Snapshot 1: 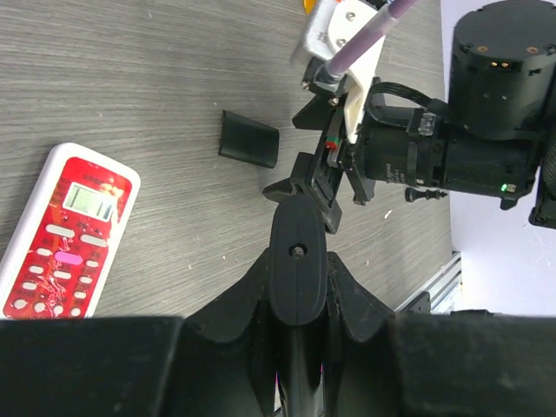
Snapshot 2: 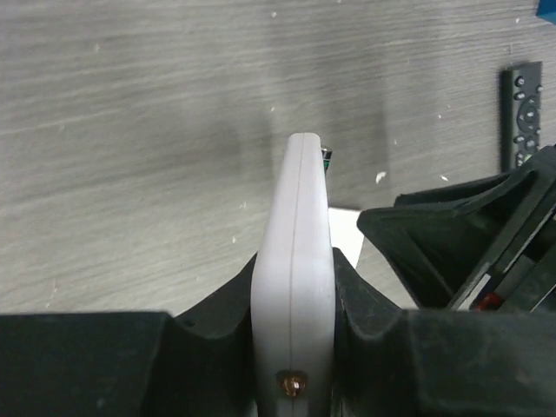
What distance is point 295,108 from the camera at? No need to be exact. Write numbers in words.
Twenty-four centimetres
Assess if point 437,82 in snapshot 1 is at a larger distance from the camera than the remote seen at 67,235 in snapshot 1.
Yes
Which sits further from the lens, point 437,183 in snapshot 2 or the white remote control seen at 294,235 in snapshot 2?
Point 437,183 in snapshot 2
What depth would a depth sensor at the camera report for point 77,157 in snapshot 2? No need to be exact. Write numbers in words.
Twenty centimetres
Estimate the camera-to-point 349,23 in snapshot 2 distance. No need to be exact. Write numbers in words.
Twenty-three centimetres
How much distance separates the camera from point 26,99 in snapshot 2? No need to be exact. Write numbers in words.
Nineteen centimetres
